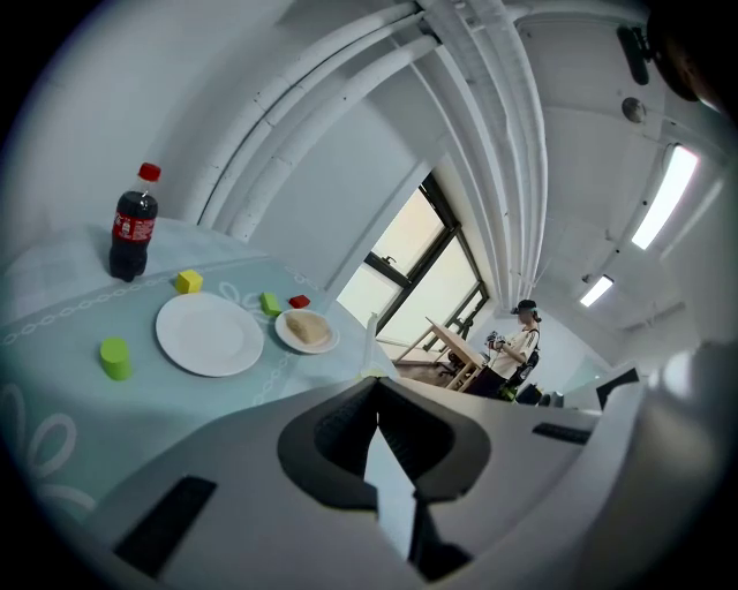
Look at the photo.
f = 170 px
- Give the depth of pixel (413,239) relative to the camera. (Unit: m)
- 1.622 m
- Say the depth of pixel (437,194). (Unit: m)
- 1.370 m
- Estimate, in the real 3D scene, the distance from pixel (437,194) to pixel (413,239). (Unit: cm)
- 47.3 cm
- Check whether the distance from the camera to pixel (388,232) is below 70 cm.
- no
